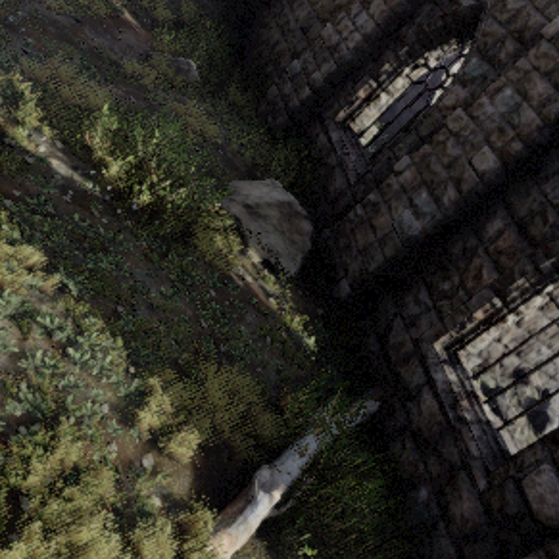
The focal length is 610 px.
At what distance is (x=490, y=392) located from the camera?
10845mm

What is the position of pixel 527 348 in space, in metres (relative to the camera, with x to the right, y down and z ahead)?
(4.66, 1.29, 11.10)

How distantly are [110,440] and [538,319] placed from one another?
818 centimetres

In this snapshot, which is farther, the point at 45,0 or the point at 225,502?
the point at 45,0

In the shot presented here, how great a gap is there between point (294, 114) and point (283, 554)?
845cm

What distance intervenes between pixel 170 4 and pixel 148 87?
173 inches

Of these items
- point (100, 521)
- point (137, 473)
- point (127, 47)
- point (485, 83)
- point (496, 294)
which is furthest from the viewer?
point (127, 47)

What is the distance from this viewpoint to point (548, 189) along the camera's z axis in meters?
7.20

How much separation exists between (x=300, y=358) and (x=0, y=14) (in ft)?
22.1

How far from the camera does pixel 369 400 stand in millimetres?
7476

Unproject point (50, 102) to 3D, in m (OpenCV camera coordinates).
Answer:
(-2.66, -2.09, 7.51)

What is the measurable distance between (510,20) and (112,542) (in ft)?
28.0

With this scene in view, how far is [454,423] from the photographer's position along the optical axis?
275 inches

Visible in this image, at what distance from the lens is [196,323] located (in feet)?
21.3

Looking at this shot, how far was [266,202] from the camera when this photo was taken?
28.5 ft

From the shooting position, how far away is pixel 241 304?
7.24 m

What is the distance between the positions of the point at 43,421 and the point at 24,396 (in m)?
0.22

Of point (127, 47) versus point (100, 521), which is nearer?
point (100, 521)

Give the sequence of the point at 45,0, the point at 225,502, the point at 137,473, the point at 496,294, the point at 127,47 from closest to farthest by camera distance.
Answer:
the point at 137,473 < the point at 225,502 < the point at 496,294 < the point at 45,0 < the point at 127,47

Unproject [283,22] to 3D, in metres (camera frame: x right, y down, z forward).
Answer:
(0.16, -5.99, 14.30)

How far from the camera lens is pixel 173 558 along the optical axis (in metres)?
4.69

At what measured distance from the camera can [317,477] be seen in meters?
6.23

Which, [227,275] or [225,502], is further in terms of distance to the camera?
[227,275]
